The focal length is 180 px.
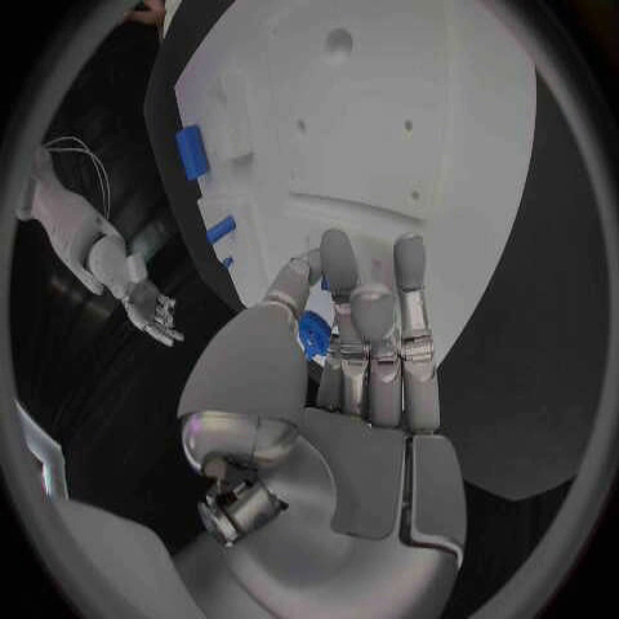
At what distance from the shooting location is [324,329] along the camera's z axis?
0.697ft

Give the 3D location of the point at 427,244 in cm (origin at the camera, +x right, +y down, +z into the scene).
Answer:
(7.6, -3.4, 10.0)

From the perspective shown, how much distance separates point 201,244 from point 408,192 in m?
0.506

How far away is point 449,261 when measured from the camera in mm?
94

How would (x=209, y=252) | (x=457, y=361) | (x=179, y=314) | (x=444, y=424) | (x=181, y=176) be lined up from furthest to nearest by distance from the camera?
1. (x=179, y=314)
2. (x=209, y=252)
3. (x=181, y=176)
4. (x=444, y=424)
5. (x=457, y=361)

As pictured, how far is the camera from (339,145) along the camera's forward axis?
93 millimetres

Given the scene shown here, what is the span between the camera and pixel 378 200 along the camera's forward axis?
0.100 m

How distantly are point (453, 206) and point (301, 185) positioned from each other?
4.27 inches

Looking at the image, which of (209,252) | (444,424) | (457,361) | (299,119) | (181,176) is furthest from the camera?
(209,252)

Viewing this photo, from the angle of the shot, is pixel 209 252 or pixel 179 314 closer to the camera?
pixel 209 252

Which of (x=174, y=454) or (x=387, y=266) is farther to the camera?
(x=174, y=454)

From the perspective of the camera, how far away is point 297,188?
0.131m

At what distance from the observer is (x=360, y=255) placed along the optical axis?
0.425 ft

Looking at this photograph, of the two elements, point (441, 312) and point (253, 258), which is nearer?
point (441, 312)

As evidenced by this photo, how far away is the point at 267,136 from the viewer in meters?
0.121

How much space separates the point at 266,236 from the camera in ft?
0.659

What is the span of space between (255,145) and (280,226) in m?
0.071

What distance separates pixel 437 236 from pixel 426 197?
0.077 ft

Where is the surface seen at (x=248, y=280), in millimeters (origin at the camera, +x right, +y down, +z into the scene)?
(-117, -42, 308)

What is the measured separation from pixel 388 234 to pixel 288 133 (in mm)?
95

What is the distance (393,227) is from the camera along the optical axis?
0.352 feet

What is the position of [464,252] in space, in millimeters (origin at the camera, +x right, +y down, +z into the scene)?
(95, -28, 84)

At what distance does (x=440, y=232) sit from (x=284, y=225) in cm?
13.9
